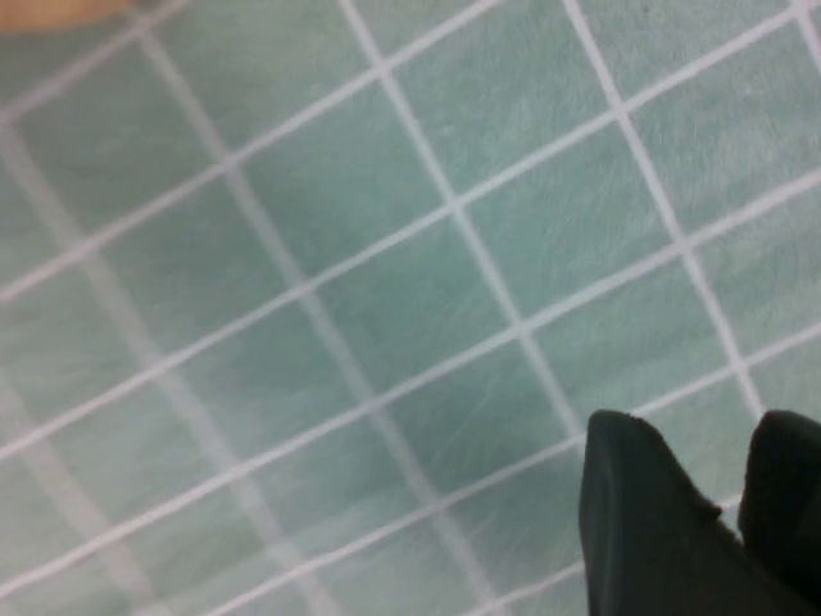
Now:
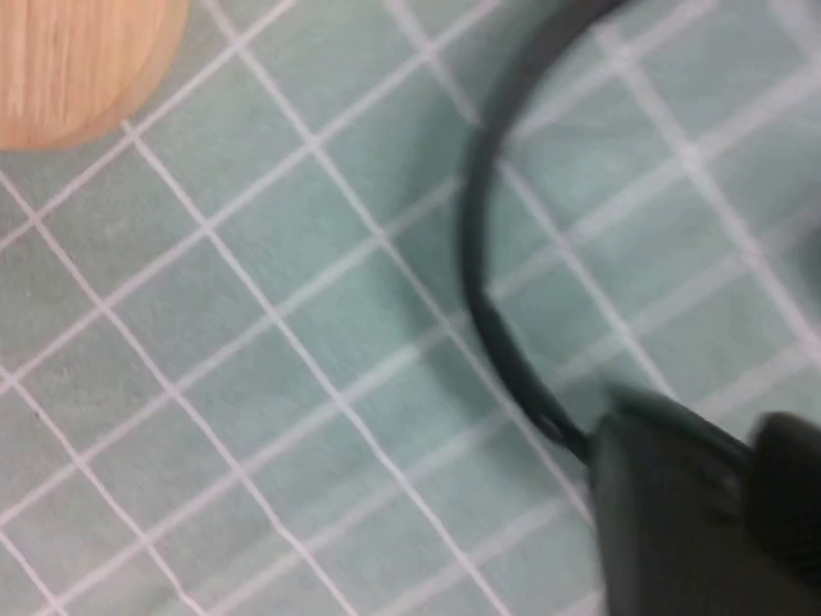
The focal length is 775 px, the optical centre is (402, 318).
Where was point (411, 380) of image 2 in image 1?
[465, 393]
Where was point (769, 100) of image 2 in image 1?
out of view
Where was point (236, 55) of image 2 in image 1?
out of view
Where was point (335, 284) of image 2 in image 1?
[384, 262]
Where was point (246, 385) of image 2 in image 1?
[251, 374]
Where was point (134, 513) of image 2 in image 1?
[90, 509]
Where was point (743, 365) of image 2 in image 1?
out of view
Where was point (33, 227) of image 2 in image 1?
out of view
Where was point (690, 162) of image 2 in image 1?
out of view
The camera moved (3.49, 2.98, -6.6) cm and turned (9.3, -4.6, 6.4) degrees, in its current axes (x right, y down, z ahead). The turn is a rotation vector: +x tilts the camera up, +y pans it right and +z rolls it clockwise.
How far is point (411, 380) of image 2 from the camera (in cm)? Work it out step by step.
Same point in image 1: (465, 393)
Lens distortion: small
With the camera's turn undone = (465, 393) rotated by (-9.3, 4.6, -6.4) degrees = (546, 513)
Disparity in x = 546 - 411 = 135 px
Pixels from centre = 546 - 402 = 144 px
Depth = (focal length · move right - pixels from centre · move ahead) / disparity = (775 · 3.49 - 144 · (-6.6)) / 135 = (2704.75 - (-950.4)) / 135 = 3655.15 / 135 = 27.1 cm
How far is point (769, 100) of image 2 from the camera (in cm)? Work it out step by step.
Same point in image 1: out of view, so can't triangulate
Estimated depth ≈ 24.2 cm
